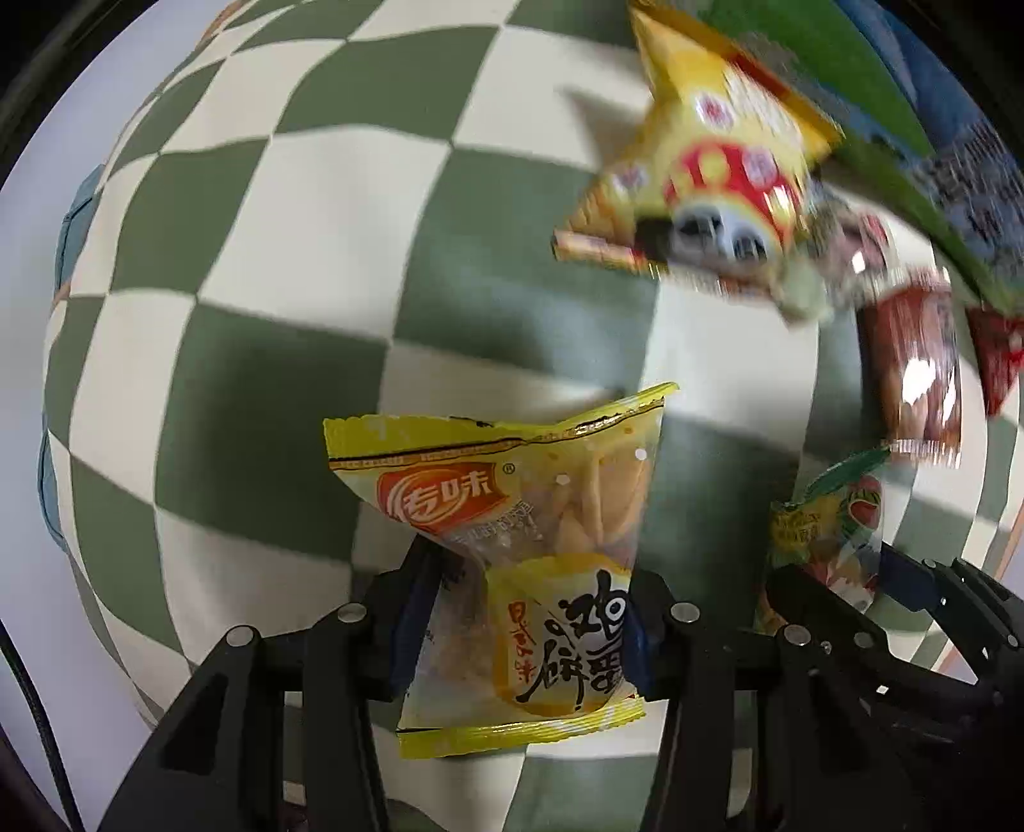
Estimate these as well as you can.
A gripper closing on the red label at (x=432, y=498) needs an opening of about 1.4 centimetres.
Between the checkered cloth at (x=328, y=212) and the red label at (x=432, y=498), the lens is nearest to the red label.
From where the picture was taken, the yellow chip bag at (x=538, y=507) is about 8.3 centimetres away.
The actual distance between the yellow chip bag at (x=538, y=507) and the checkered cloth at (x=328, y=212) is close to 12.8 centimetres.
